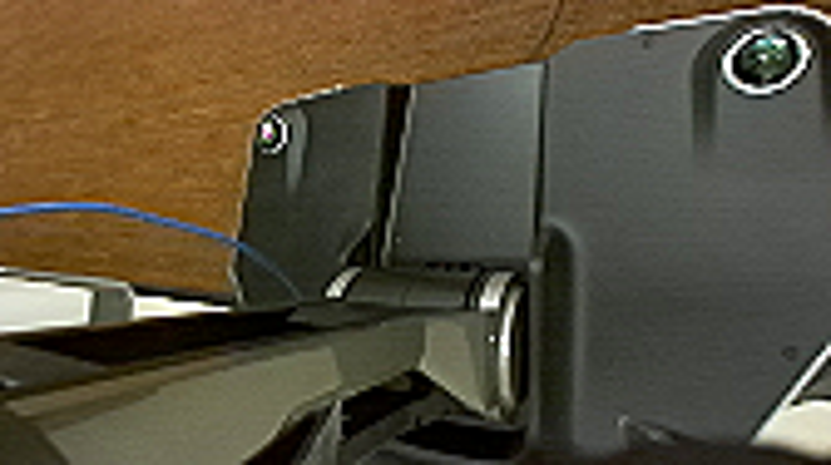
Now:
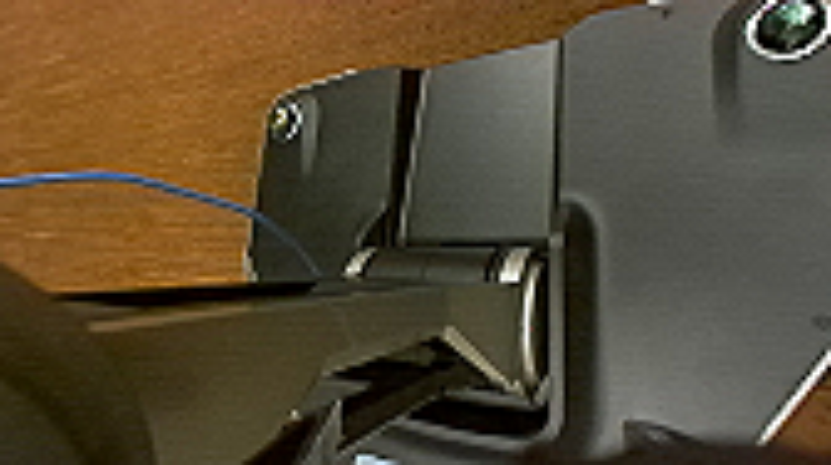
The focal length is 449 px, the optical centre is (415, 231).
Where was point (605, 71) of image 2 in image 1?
[587, 98]
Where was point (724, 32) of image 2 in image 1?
[703, 63]
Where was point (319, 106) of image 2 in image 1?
[305, 121]
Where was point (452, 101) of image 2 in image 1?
[438, 120]
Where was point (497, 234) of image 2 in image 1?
[480, 254]
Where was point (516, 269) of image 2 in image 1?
[496, 294]
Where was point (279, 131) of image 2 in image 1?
[264, 145]
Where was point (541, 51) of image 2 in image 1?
[528, 73]
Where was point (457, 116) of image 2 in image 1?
[443, 135]
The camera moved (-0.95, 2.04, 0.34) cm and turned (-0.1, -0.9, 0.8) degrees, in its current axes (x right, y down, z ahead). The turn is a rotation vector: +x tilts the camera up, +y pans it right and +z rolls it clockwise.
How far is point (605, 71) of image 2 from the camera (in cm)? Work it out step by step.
Match in image 1: (587, 98)
Lens distortion: small
With the camera's turn undone = (587, 98) rotated by (0.1, 0.9, -0.8) degrees = (593, 94)
Parallax in y = 94 − 71 = 23 px
Pixels from centre = 94 − 231 = -137 px
Depth = (focal length × move down − pixels from centre × move ahead) ÷ parallax = (449 × 2.04 − (-137) × 0.34) ÷ 23 = (915.96 − (-46.58)) ÷ 23 = 962.54 ÷ 23 = 41.8 cm
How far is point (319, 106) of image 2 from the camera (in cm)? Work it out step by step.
Match in image 1: (305, 121)
Lens distortion: small
With the camera's turn undone = (305, 121) rotated by (0.1, 0.9, -0.8) degrees = (311, 122)
Parallax in y = 122 − 106 = 16 px
Pixels from centre = 122 − 231 = -109 px
Depth = (focal length × move down − pixels from centre × move ahead) ÷ parallax = (449 × 2.04 − (-109) × 0.34) ÷ 16 = (915.96 − (-37.06)) ÷ 16 = 953.02 ÷ 16 = 59.6 cm
